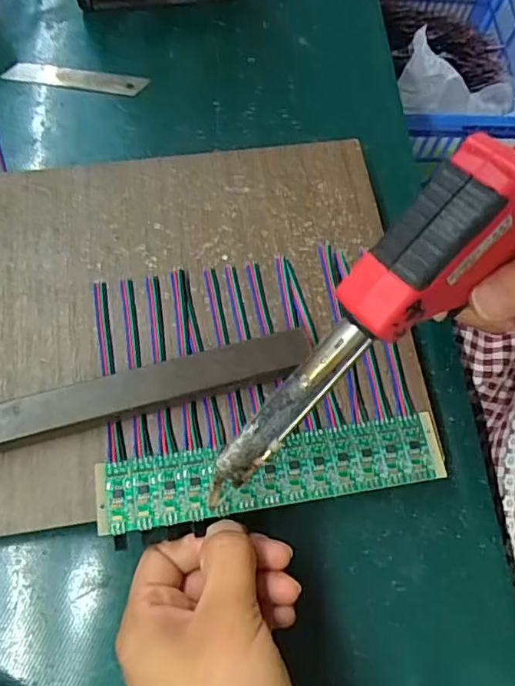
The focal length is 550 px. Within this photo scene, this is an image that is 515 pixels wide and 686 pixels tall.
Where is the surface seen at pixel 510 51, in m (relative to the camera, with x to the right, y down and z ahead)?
(0.557, -0.643, 1.206)

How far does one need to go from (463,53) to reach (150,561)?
1.28 m

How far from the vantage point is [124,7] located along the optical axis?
0.42 meters

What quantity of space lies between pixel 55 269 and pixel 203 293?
8.1cm

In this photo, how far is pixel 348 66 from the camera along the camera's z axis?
1.312 ft

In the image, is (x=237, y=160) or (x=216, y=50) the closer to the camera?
(x=237, y=160)

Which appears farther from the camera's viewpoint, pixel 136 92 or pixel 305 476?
pixel 136 92

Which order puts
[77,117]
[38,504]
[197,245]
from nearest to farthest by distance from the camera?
[38,504]
[197,245]
[77,117]

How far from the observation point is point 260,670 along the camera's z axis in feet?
0.66

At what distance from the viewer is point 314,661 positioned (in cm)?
26.5

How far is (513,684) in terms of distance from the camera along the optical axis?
0.872ft

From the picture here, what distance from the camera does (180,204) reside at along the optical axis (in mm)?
318

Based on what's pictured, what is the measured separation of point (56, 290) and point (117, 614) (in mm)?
167

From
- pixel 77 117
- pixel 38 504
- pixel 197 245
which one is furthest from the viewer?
pixel 77 117

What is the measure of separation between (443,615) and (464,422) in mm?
100

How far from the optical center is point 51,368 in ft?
0.92

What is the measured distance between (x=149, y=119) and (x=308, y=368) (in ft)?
0.83

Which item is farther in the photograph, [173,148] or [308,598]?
[173,148]

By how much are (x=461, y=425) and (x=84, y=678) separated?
230 millimetres

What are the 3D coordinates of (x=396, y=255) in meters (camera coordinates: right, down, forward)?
(0.052, -0.033, 0.205)

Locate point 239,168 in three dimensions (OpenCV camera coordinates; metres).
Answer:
(-0.011, -0.104, 0.329)

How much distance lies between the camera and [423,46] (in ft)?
3.01

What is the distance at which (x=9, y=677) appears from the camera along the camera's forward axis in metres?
0.26
